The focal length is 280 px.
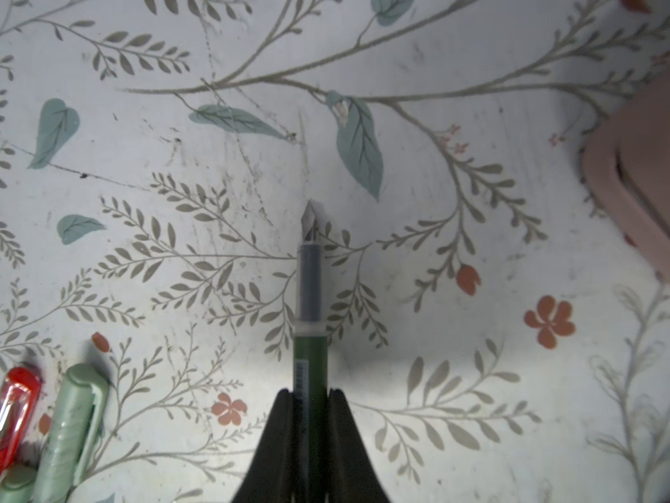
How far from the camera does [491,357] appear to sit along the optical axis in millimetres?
109

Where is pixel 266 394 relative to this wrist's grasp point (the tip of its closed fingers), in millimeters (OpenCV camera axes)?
(-22, 5, 19)

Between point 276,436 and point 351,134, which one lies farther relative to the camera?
point 351,134

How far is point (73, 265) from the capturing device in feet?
0.378

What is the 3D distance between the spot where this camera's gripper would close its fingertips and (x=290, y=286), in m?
0.041

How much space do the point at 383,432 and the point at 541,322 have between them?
0.229ft

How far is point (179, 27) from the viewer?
0.339ft

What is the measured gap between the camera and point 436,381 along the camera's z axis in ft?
0.363

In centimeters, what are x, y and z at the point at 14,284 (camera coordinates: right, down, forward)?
(-14.7, 1.4, 11.8)

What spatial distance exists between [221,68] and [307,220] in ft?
0.208

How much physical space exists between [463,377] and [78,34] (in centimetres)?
19.8

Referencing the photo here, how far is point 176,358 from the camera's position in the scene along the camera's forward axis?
116 millimetres

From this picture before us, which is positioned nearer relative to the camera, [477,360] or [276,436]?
[276,436]

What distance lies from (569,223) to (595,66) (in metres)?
0.048

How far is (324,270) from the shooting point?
0.109 meters

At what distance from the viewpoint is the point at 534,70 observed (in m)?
0.099

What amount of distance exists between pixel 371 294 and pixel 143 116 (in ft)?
0.370

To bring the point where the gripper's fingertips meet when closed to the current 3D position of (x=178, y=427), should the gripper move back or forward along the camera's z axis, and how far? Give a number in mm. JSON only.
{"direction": "forward", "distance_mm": 23}

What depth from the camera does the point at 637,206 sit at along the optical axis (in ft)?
0.288

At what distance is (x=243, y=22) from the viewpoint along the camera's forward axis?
10.2 centimetres

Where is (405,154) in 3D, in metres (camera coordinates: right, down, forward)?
(0.025, -0.033, 0.104)

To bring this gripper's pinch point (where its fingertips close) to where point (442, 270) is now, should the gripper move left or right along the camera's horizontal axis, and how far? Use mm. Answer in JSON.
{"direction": "right", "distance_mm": 46}

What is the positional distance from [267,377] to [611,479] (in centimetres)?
13.0

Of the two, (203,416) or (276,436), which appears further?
(203,416)

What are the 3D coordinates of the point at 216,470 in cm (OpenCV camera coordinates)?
(-5.2, 8.8, 12.0)
